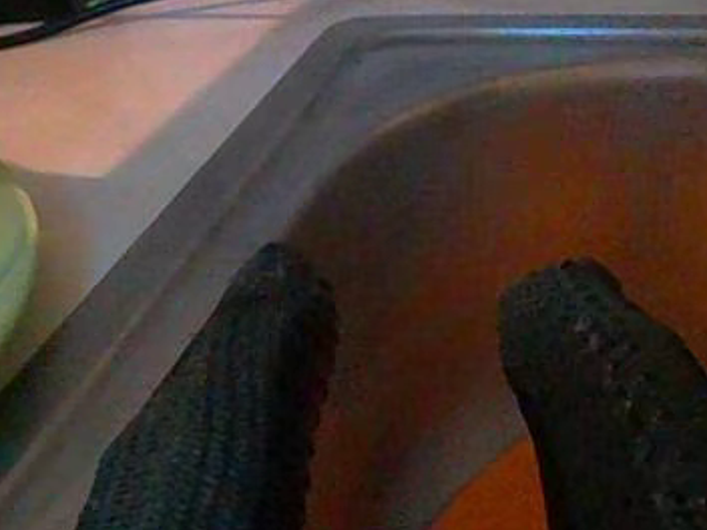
1. In terms of depth, which comes first from the camera: the spot at column 248, row 39 or the spot at column 631, row 416?
spot at column 631, row 416
2. What's the depth to the spot at column 175, row 183? Answer in cm.
24.4
3. How far does the spot at column 215, row 87 lie from the point of view of this shot? Answer in cm.
30.8
4. From the camera, how far is the spot at column 418, row 11? Answer in cm.
35.3
5. Order the spot at column 406, row 528 and the spot at column 133, row 376 by distance to the camera: which is closest?
spot at column 133, row 376
